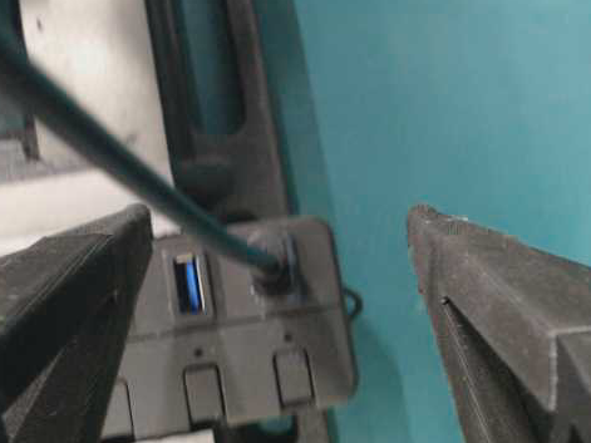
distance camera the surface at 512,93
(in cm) 25.9 centimeters
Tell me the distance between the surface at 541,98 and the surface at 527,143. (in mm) 16 millimeters
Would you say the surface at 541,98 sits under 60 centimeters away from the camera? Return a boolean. true
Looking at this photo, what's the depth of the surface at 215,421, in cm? 18.4 centimeters
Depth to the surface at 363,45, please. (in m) 0.257 meters
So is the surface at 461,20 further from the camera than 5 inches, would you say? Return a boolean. true
